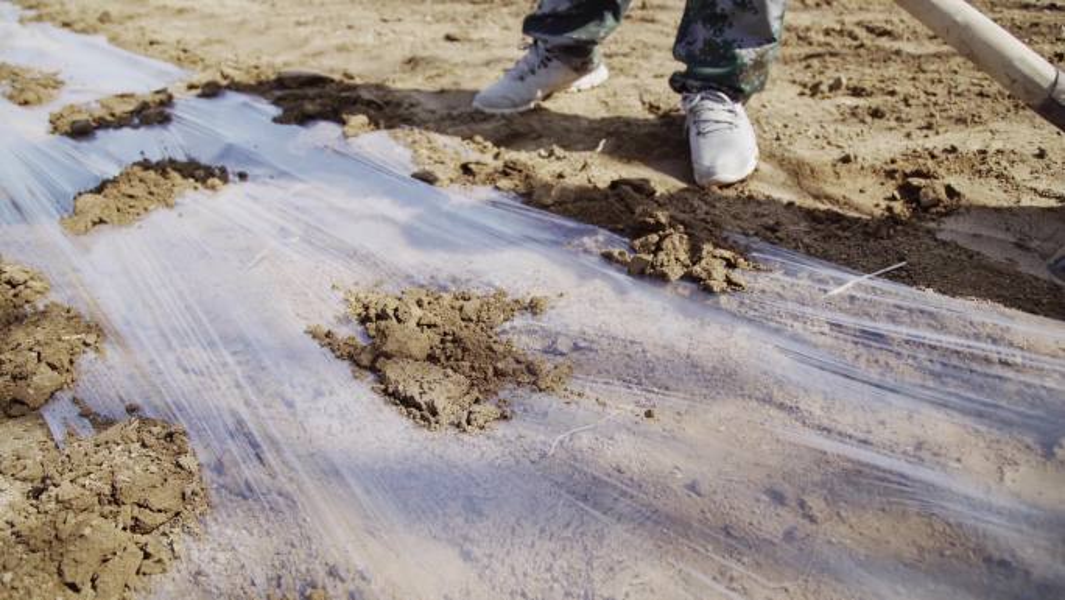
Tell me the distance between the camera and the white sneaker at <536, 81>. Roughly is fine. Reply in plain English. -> 1687 mm, roughly.
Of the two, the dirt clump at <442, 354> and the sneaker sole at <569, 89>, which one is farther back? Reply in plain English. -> My answer is the sneaker sole.
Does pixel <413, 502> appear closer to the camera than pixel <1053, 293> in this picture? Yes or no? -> yes
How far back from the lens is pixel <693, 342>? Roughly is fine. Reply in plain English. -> 1145 mm, roughly.
